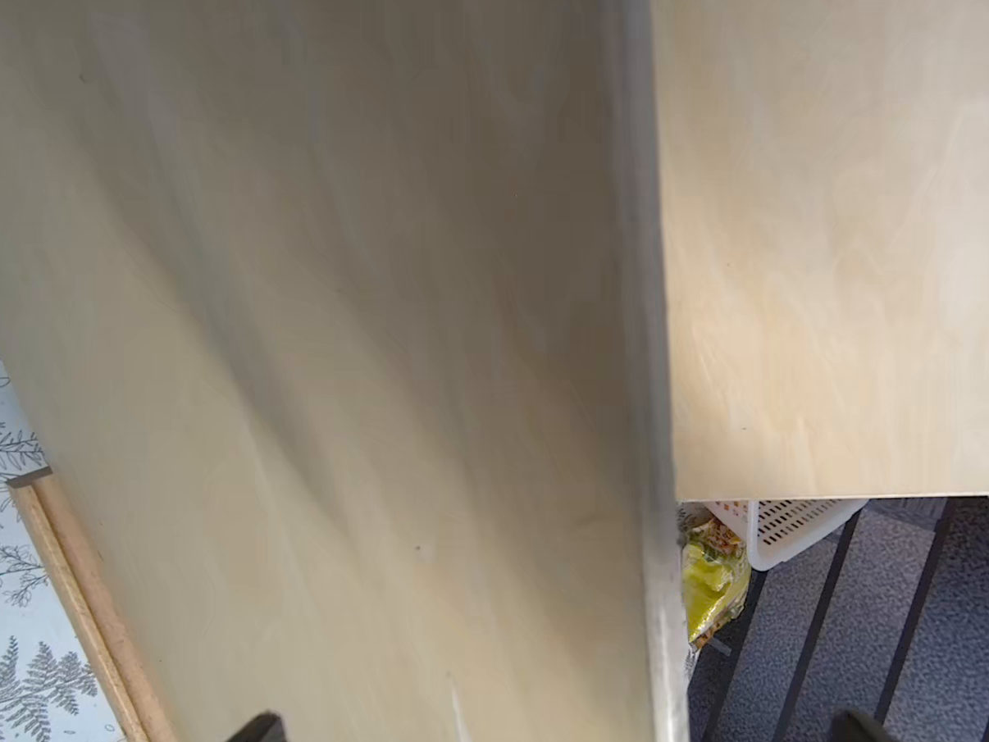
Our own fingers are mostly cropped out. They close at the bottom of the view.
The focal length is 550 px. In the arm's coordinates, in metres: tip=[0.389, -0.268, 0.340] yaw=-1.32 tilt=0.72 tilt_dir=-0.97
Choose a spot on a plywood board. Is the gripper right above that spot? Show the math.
Plywood board: pixel (831, 51)
Where the gripper would land: (427, 614)
Offset right in the image ~ 0.127 m
Offset up in the image ~ 0.132 m
Image right, in the arm's axes = (cos(yaw), sin(yaw)) = (cos(-1.32), sin(-1.32)) = (0.248, -0.969)
Image up, in the arm's axes = (-sin(yaw), cos(yaw)) = (0.969, 0.248)
Move = offset right * image right + offset up * image up = 0.127 * (0.248, -0.969) + 0.132 * (0.969, 0.248) = (0.159, -0.090) m
New position = tip + move = (0.389, -0.268) + (0.159, -0.090) = (0.548, -0.358) m
Length of the move = sqrt(0.159**2 + (-0.090)**2) = 0.183 m
Lined up (within 0.02 m)? 0.183 >= 0.02, so no
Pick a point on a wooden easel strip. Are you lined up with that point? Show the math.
Wooden easel strip: pixel (93, 615)
Where the gripper would land: (427, 614)
Offset right in the image ~ -0.072 m
Offset up in the image ~ -0.077 m
Image right, in the arm's axes = (cos(yaw), sin(yaw)) = (cos(-1.32), sin(-1.32)) = (0.248, -0.969)
Image up, in the arm's axes = (-sin(yaw), cos(yaw)) = (0.969, 0.248)
Move = offset right * image right + offset up * image up = -0.072 * (0.248, -0.969) + (-0.077) * (0.969, 0.248) = (-0.092, 0.051) m
New position = tip + move = (0.389, -0.268) + (-0.092, 0.051) = (0.297, -0.217) m
Length of the move = sqrt((-0.092)**2 + 0.051**2) = 0.105 m
Lined up (within 0.02 m)? 0.105 >= 0.02, so no
